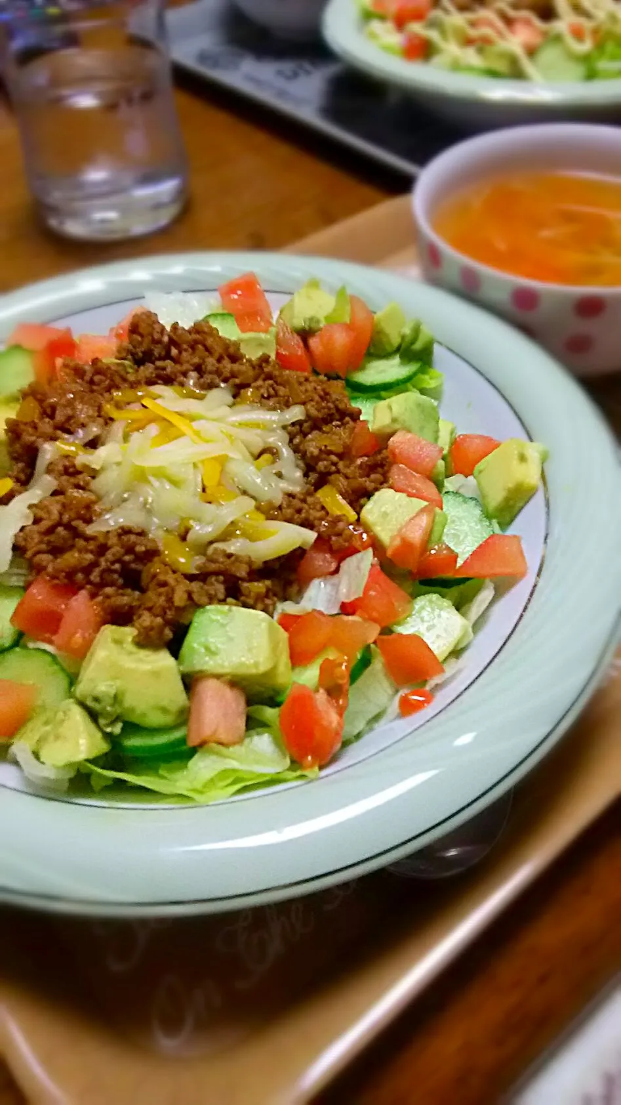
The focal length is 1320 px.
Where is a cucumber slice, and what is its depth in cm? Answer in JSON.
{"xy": [153, 741], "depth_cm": 42.0}
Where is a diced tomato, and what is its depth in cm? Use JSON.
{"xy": [311, 726], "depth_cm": 41.3}
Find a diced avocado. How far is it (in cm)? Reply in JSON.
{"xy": [130, 682], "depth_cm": 41.4}
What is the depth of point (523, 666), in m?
0.42
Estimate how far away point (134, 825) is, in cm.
38.8
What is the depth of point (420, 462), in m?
0.49
